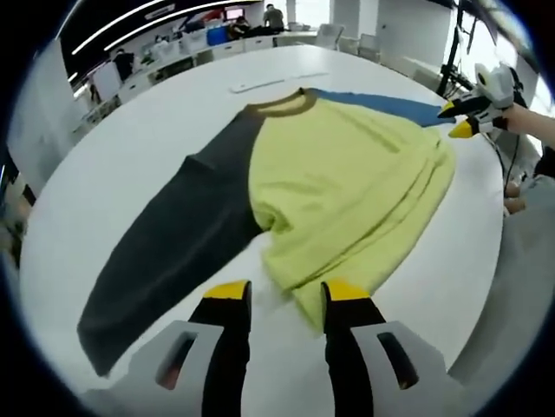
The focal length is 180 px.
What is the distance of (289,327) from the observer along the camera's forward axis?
11.6cm

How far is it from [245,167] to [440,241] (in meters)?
0.238

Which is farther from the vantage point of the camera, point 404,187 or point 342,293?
point 404,187

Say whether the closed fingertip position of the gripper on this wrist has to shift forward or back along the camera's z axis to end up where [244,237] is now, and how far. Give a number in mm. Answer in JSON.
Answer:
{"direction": "forward", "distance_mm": 33}

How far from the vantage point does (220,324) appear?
0.209ft

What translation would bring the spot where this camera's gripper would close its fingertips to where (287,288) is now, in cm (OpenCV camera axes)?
(0.4, 1.2, 0.2)

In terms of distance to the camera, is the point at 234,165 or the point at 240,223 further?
the point at 234,165

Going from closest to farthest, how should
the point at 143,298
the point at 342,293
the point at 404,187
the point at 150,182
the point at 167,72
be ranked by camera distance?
the point at 342,293 < the point at 143,298 < the point at 404,187 < the point at 150,182 < the point at 167,72

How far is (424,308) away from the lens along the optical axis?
0.363ft

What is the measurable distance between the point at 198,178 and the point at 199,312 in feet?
0.534

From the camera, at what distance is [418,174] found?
18.1cm

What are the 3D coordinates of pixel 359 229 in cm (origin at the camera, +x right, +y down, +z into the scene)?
(6.6, 2.2, 15.4)

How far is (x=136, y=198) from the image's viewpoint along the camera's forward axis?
0.190 meters

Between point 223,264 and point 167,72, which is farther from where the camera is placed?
point 167,72

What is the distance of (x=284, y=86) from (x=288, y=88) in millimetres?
14

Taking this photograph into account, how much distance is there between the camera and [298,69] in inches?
17.60

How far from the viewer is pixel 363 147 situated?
0.220 m

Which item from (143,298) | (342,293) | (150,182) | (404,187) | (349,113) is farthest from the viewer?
(349,113)

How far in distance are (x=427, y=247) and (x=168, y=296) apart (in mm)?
254

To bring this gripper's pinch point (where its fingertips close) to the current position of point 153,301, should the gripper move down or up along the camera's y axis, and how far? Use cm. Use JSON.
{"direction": "down", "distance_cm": 3.8}

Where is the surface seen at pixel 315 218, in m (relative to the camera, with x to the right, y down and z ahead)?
(0.027, 0.012, 0.162)

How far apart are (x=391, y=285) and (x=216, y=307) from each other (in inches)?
5.42

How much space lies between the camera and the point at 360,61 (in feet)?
1.965

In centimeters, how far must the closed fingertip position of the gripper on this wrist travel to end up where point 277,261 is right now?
1.6

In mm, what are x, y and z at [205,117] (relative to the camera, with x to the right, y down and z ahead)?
(-145, -158, 288)

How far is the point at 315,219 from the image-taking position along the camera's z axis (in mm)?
161

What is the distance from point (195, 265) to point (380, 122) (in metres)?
0.324
